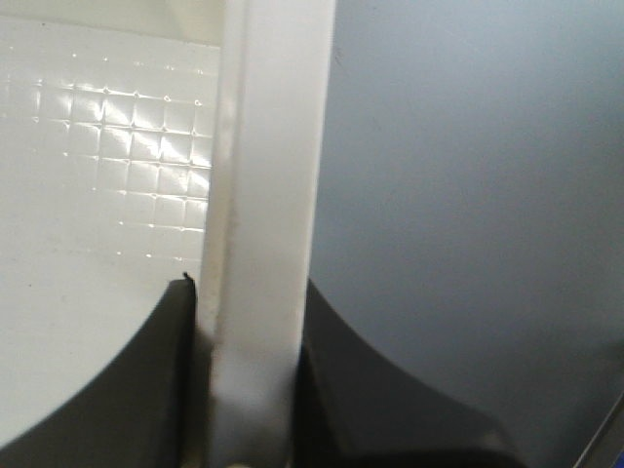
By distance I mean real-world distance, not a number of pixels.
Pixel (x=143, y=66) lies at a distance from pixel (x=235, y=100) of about 23.5 cm.
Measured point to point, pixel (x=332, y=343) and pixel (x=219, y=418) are 2.2 cm apart.
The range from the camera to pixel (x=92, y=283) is 29.3 cm.
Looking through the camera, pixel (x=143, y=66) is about 28.8 cm away.
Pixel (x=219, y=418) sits 7.9 cm from the camera.
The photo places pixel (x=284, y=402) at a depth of 8.1 cm.
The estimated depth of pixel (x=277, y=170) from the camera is 8.1 cm.
